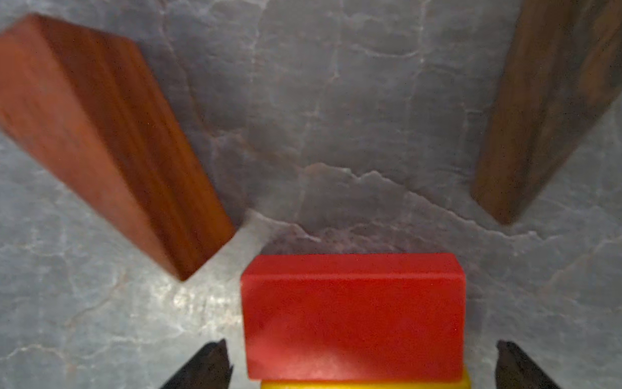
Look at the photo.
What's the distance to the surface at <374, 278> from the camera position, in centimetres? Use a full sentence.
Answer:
From the viewpoint of this photo, the surface at <374, 278> is 8.8 centimetres away.
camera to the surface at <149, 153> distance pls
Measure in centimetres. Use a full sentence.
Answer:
The camera is separated from the surface at <149, 153> by 8.5 centimetres.
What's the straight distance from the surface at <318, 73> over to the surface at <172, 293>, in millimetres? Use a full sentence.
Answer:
A string stretched from the surface at <318, 73> to the surface at <172, 293> would measure 78 millimetres.
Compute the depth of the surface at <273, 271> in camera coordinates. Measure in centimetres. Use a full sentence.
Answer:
The z-distance from the camera to the surface at <273, 271> is 9.4 centimetres.
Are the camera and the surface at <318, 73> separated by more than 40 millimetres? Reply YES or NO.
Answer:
YES
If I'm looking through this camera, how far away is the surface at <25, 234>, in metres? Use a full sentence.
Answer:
Seen from the camera, the surface at <25, 234> lies at a depth of 0.118 metres.
